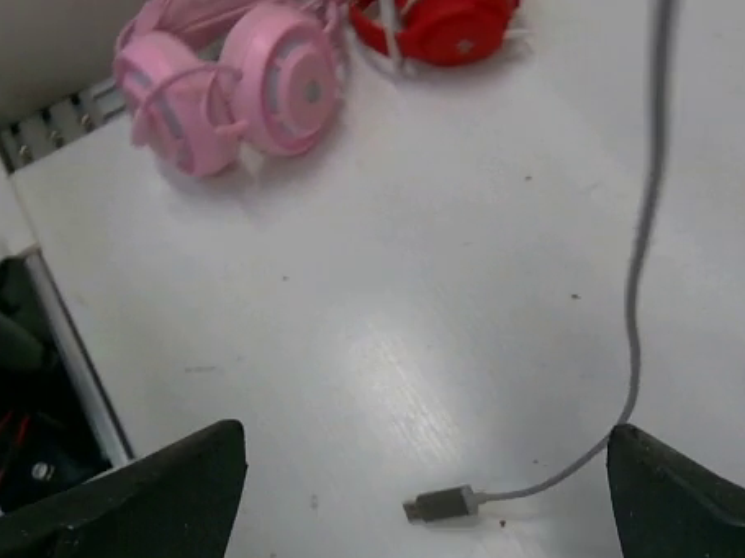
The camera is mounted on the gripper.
What's the camera depth reading for the pink headphones? -> approx. 44.8cm
how far sideways is the pink headphones from the tool tip -> left by 12.0cm
